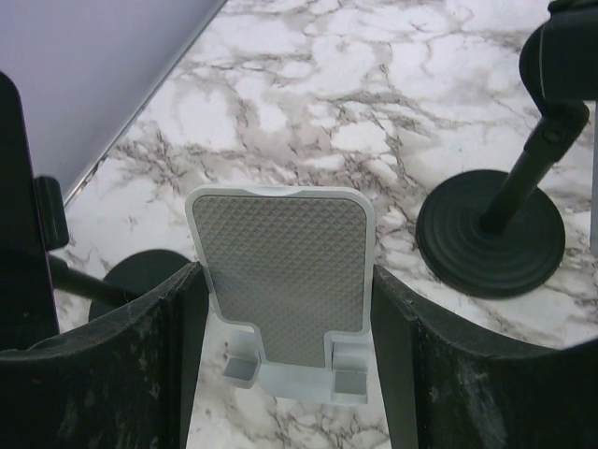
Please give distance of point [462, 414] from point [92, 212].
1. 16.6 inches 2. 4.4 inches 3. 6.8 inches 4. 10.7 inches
1.

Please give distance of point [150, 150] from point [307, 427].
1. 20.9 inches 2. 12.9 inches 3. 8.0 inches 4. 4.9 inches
2.

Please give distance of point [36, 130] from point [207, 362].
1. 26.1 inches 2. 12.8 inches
2.

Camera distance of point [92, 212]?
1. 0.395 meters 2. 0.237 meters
1.

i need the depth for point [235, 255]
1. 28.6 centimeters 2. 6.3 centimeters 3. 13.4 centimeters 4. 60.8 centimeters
3.

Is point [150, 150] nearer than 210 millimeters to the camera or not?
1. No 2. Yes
1.

